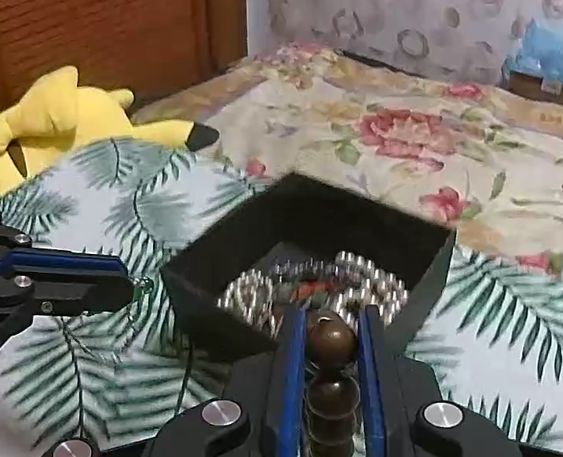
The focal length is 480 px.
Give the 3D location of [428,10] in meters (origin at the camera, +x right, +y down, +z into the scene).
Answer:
(0.630, -0.957, 1.899)

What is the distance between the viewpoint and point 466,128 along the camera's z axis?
1154mm

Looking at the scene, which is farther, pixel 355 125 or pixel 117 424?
pixel 355 125

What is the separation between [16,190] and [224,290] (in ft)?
0.93

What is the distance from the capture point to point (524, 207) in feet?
2.85

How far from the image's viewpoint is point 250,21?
95.34 inches

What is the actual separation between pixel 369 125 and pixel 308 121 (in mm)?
155

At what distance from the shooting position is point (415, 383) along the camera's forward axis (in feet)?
0.30

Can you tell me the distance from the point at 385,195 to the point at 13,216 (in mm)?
675

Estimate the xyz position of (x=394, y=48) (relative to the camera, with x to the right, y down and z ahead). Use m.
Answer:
(0.512, -0.829, 2.083)

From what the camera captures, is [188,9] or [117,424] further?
[188,9]

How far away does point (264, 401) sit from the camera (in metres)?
0.09

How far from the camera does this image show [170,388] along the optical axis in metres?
0.27

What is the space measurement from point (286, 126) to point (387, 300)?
936mm

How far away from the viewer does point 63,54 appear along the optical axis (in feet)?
3.33

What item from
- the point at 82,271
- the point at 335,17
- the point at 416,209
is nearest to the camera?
the point at 82,271

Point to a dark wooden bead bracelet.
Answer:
(330, 407)

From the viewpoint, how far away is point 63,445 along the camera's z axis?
0.07 m
